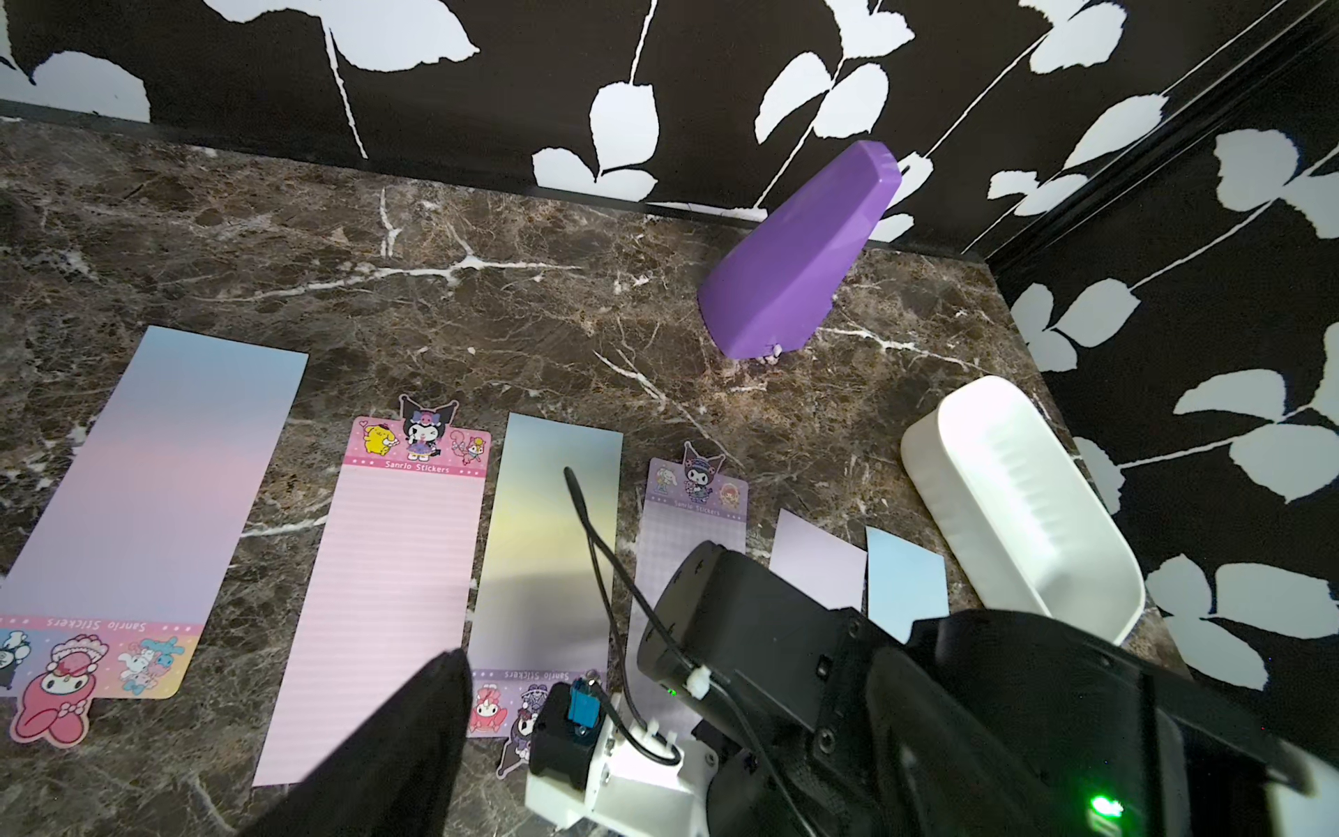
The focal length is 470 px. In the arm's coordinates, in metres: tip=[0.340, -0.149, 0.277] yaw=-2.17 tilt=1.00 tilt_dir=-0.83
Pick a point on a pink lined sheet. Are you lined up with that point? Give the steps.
Pink lined sheet: at (388, 591)
Where the gripper would land if it went straight down: (523, 674)
Gap right in the image: about -0.092 m
Gap up in the image: about 0.046 m
Image right, in the arm's axes = (cos(yaw), sin(yaw)) = (cos(-2.17), sin(-2.17)) = (-0.564, -0.826)
Image up, in the arm's axes = (-sin(yaw), cos(yaw)) = (0.826, -0.564)
Move = gap right * image right + gap up * image up = -0.092 * (-0.564, -0.826) + 0.046 * (0.826, -0.564) = (0.090, 0.050) m
Target = tip + move = (0.340, -0.149) + (0.090, 0.050) = (0.430, -0.099) m
Distance to move = sqrt(0.090^2 + 0.050^2) = 0.103 m
Lined up (within 0.02 m)? 0.103 >= 0.02, so no
